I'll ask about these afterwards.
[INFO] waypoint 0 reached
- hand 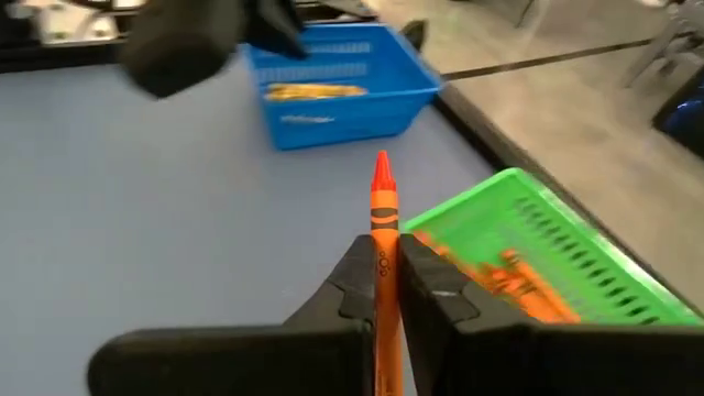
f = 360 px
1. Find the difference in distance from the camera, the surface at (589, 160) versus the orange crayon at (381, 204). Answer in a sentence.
Subtracting the depth of the orange crayon at (381, 204) from that of the surface at (589, 160) gives 162.4 cm.
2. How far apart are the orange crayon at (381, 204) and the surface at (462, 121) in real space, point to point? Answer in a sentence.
The Euclidean distance from the orange crayon at (381, 204) to the surface at (462, 121) measures 28.4 cm.
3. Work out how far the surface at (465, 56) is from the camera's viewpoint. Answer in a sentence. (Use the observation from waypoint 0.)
Seen from the camera, the surface at (465, 56) lies at a depth of 219.6 cm.
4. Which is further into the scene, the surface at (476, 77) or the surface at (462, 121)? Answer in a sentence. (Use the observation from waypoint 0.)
Given the surface at (476, 77) and the surface at (462, 121), the farther one from the lens is the surface at (476, 77).
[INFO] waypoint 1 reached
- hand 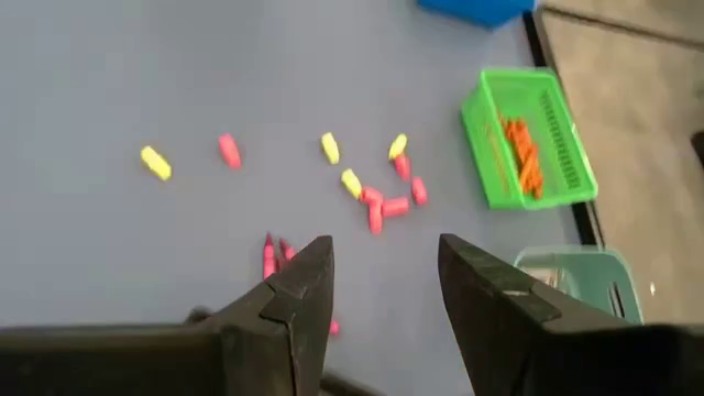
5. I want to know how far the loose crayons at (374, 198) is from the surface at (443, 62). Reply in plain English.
Straight-line distance, the loose crayons at (374, 198) to the surface at (443, 62): 21.5 cm.
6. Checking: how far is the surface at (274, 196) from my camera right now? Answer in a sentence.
In this image, the depth of the surface at (274, 196) is roughly 31.6 cm.
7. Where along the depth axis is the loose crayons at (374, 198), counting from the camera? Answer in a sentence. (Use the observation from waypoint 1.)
In camera coordinates, the loose crayons at (374, 198) have a depth of 34.0 cm.
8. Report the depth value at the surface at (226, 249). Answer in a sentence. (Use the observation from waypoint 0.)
The range from the camera to the surface at (226, 249) is 23.7 cm.
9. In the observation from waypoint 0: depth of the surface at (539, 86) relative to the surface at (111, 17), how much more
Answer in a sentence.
The extra depth of the surface at (539, 86) over the surface at (111, 17) is 176.2 cm.
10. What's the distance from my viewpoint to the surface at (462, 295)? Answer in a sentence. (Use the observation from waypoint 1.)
By my estimate, the surface at (462, 295) is 8.7 cm from the camera.
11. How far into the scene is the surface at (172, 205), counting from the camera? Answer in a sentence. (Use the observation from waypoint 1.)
The camera sees the surface at (172, 205) at a depth of 28.5 cm.
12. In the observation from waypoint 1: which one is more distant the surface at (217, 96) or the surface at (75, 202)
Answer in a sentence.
Seen from the camera, of the surface at (217, 96) and the surface at (75, 202) the further one is the surface at (217, 96).
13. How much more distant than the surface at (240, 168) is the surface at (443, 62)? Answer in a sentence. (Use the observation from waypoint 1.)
The additional distance from the camera to the surface at (443, 62), beyond the surface at (240, 168), is 12.6 cm.
